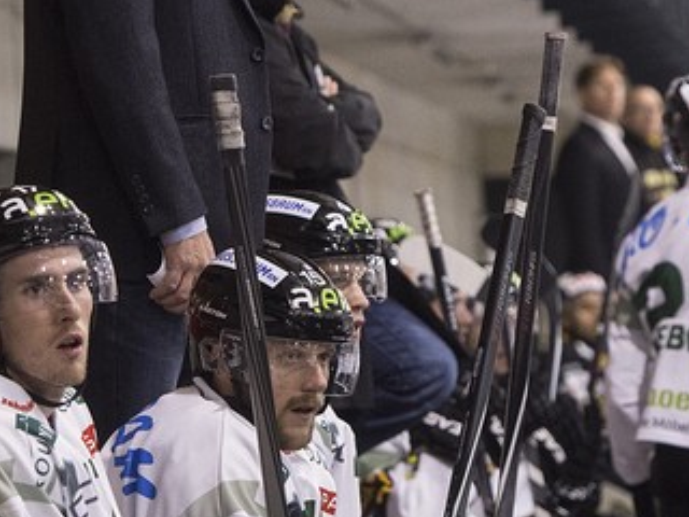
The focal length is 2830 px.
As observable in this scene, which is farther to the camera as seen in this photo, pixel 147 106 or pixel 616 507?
pixel 616 507

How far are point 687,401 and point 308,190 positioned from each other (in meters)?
1.21

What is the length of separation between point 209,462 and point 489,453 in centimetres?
285

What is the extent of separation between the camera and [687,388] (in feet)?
20.7

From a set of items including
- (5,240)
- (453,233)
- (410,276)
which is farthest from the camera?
(453,233)

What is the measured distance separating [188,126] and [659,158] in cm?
650

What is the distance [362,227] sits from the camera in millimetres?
4956

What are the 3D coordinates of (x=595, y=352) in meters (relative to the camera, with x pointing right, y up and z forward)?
(0.80, -0.30, 9.08)

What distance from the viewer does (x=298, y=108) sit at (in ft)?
17.9

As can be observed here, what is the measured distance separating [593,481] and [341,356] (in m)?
3.94

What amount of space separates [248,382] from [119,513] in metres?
0.30

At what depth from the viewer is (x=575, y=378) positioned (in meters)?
8.80

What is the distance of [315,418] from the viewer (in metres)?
4.39

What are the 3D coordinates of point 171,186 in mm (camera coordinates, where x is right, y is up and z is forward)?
(-254, 106, 4185)

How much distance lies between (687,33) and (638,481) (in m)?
8.83

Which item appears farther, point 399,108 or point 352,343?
point 399,108

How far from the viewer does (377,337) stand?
19.0ft

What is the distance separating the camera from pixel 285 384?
13.8ft

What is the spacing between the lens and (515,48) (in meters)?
15.6

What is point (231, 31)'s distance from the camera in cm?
451

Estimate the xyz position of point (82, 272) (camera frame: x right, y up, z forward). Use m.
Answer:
(-0.34, -0.02, 3.70)

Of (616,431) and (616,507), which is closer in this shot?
(616,431)

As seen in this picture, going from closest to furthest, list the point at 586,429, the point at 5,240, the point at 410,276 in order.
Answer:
the point at 5,240
the point at 410,276
the point at 586,429
